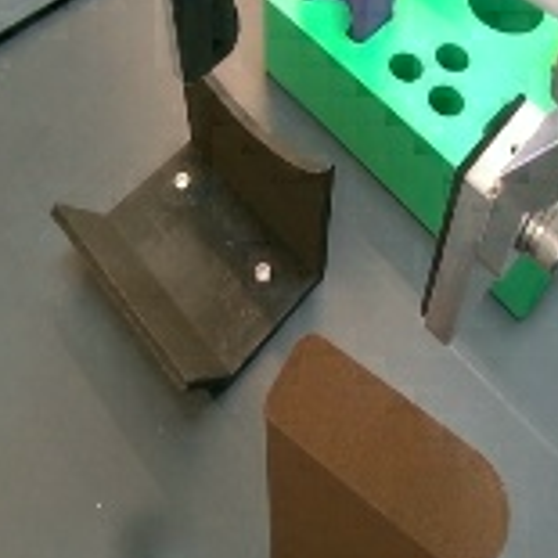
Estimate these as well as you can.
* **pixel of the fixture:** <203, 261>
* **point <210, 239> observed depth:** 35.0 centimeters
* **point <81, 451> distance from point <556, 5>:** 28.4 centimeters
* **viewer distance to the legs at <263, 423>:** No legs visible
